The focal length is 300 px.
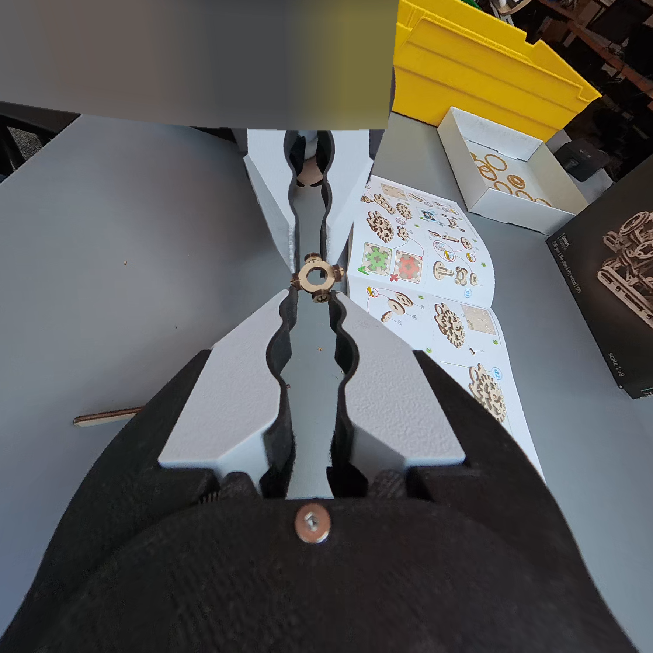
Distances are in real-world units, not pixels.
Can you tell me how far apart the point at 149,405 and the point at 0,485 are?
113 mm

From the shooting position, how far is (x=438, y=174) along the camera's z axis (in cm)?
37.5

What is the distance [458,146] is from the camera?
37.9 cm

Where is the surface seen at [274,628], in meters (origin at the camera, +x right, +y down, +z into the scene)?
(-0.007, 0.040, 0.041)

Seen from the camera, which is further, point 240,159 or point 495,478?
point 240,159

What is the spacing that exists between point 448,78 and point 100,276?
47.0 centimetres

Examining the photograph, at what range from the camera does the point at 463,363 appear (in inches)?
9.18

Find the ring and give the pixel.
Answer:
(317, 277)

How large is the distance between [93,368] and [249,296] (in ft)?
0.316

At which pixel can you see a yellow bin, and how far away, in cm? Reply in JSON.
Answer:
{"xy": [473, 66], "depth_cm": 37.2}

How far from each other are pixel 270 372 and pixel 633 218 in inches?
15.12

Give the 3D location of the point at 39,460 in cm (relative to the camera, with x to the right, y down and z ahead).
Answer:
(-12.8, 5.9, 13.0)

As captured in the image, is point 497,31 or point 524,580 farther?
point 497,31

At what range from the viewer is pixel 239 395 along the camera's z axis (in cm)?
7.9

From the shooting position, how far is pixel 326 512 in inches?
2.09

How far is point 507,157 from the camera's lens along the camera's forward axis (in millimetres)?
468

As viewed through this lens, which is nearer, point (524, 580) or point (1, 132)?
point (524, 580)

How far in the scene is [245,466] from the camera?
0.223 feet

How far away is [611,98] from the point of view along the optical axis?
183.5 centimetres
